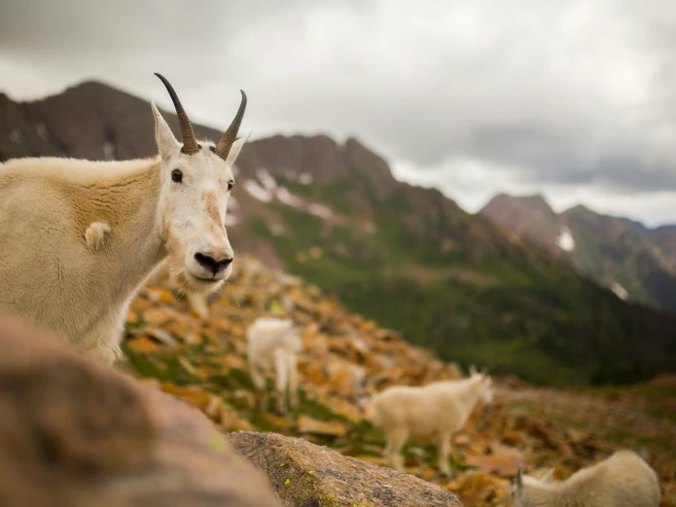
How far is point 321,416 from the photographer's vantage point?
16057 millimetres

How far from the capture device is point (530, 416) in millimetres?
27198

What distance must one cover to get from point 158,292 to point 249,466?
20135 mm

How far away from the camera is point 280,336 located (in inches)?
636

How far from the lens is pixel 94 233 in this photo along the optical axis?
563 centimetres

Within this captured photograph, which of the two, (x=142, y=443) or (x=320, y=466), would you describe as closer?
(x=142, y=443)

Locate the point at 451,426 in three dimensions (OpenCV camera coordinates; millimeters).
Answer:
(3637, 5550, 13851)

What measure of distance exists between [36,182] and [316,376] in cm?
1576

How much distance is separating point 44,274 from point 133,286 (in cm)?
112

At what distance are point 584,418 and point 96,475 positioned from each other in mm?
44397

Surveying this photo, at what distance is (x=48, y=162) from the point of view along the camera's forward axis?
242 inches

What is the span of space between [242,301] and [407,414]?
48.3ft

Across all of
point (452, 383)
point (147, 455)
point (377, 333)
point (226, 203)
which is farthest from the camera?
point (377, 333)

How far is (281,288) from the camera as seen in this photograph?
31.2 metres

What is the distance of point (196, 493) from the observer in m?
1.61

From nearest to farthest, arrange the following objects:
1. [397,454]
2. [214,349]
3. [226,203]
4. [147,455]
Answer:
[147,455], [226,203], [397,454], [214,349]

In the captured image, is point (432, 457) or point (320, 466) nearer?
point (320, 466)

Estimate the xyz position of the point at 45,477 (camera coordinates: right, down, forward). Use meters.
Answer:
(-0.91, 0.70, 1.31)

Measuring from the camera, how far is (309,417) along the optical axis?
1495 cm

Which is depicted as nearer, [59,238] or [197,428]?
[197,428]

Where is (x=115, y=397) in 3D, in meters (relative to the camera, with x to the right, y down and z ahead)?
(-0.89, 0.57, 1.68)

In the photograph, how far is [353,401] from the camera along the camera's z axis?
19.0 m

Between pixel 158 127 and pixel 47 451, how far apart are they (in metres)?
5.53
